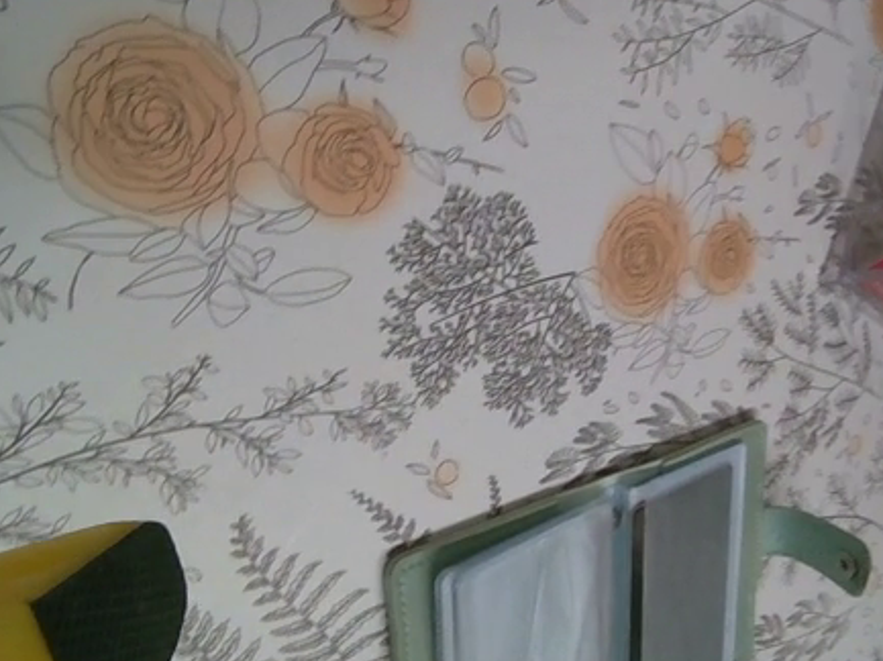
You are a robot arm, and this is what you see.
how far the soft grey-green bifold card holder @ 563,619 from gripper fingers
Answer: Close to 16.9 centimeters.
